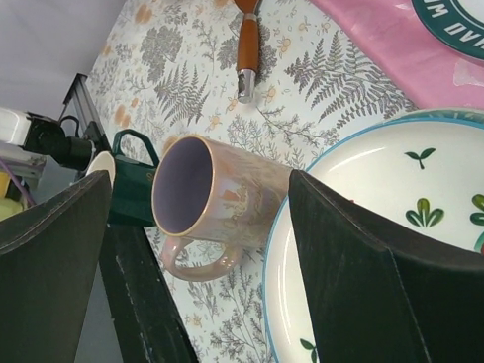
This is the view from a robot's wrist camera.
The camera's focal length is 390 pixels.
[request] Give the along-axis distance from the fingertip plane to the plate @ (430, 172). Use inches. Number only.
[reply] 2.2
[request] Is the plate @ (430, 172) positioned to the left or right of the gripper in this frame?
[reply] right
